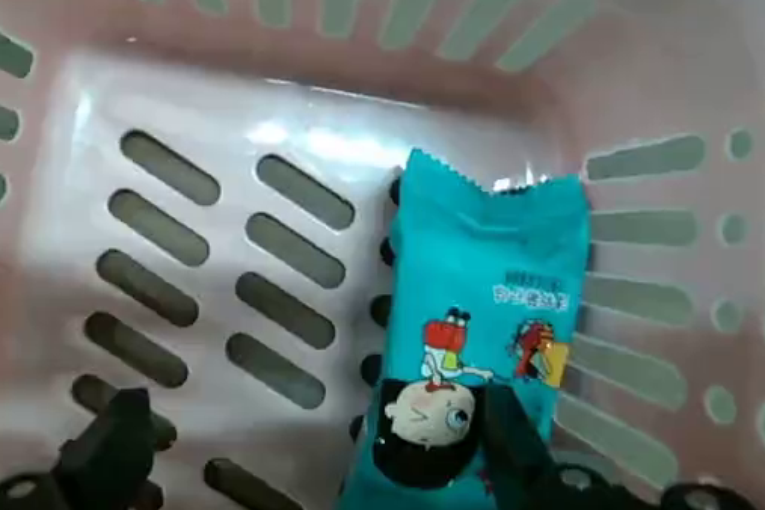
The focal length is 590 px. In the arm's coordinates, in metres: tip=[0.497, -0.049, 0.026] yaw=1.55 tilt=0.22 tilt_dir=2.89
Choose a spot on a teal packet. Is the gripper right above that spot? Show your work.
Teal packet: at (473, 368)
Spot straight below the gripper: (320, 378)
Gap right in the image ≈ 0.037 m
Gap up in the image ≈ 0.009 m
Image right, in the arm's axes = (cos(yaw), sin(yaw)) = (cos(1.55), sin(1.55)) = (0.021, 1.000)
Image up, in the arm's axes = (-sin(yaw), cos(yaw)) = (-1.000, 0.021)
Move = gap right · image right + gap up · image up = 0.037 · (0.021, 1.000) + 0.009 · (-1.000, 0.021) = (-0.008, 0.037) m
Target = tip + move = (0.497, -0.049) + (-0.008, 0.037) = (0.489, -0.012) m
Distance to move = √((-0.008)² + 0.037²) = 0.038 m
Lined up (within 0.02 m)? 0.038 ≥ 0.02, so no
